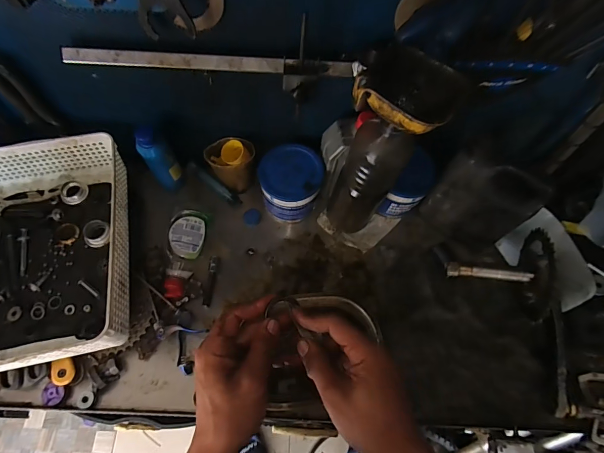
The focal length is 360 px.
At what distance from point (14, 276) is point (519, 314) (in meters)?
0.780

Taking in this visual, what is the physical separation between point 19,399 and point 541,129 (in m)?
0.895

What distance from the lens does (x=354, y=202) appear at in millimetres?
532

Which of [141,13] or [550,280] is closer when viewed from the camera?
[141,13]

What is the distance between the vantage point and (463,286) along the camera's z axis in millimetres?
599

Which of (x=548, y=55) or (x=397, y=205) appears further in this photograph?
(x=397, y=205)

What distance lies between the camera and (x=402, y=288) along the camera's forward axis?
59.4cm

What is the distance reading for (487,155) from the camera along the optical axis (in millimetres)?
492

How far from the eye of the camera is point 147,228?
24.70 inches

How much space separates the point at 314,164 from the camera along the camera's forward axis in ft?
1.869

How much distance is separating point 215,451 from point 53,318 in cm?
35.5

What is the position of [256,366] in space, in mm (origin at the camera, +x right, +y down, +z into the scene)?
(-41, 126, 319)

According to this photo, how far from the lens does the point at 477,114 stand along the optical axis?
560 mm

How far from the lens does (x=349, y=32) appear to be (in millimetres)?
440

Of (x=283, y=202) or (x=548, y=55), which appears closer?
(x=548, y=55)

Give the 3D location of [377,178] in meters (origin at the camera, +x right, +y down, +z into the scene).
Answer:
(0.098, -0.063, 0.471)

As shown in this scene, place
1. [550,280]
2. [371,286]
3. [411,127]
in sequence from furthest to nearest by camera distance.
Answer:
[371,286] → [550,280] → [411,127]

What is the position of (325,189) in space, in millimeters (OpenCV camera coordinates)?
(40, -66, 634)

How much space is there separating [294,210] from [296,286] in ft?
0.416

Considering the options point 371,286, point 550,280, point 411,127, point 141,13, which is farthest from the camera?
point 371,286

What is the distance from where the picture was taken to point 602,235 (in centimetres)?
58.3

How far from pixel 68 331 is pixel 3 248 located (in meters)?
0.177

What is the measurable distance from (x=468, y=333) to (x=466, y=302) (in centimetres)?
5.0
